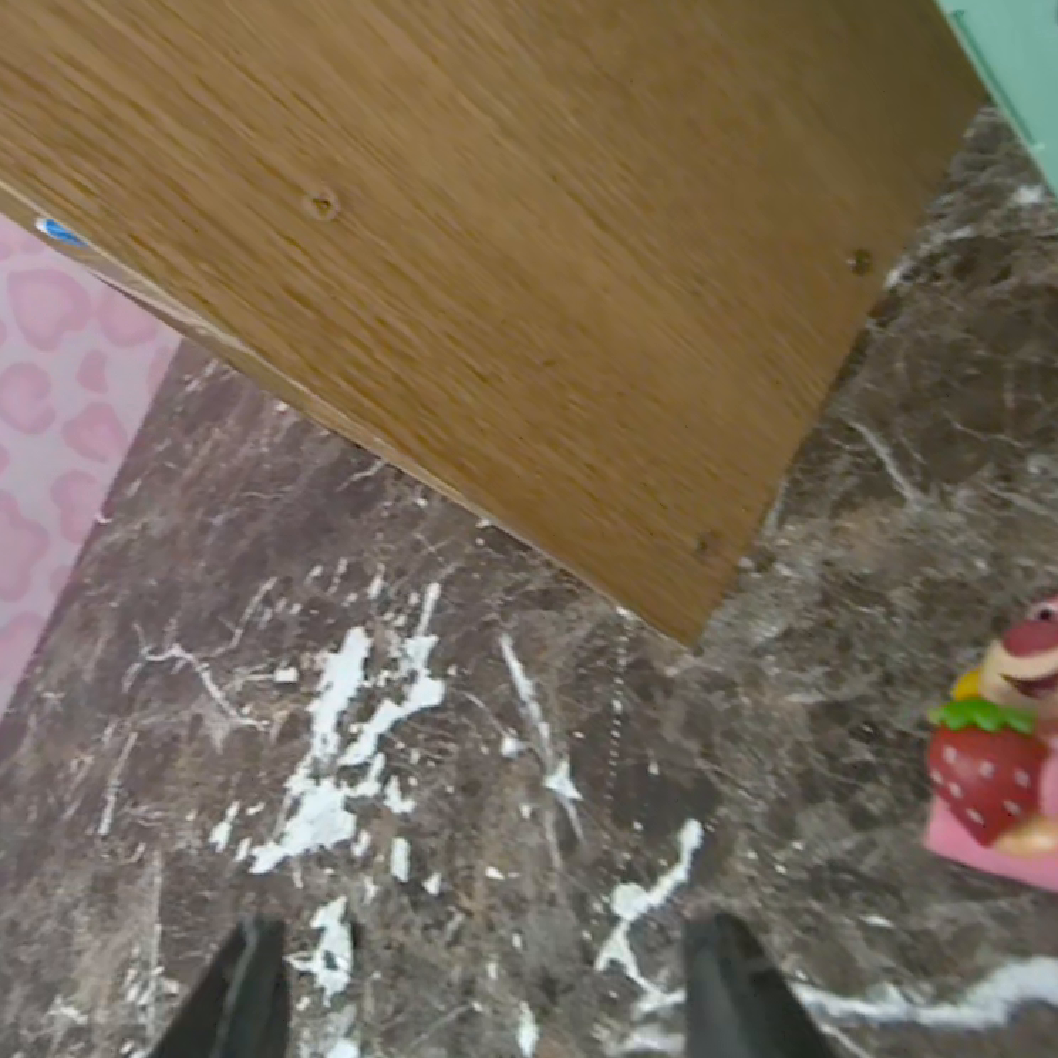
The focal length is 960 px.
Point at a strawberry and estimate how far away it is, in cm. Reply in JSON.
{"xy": [984, 758], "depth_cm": 17.4}
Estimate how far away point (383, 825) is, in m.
0.360
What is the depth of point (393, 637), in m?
0.415
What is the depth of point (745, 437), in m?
0.289
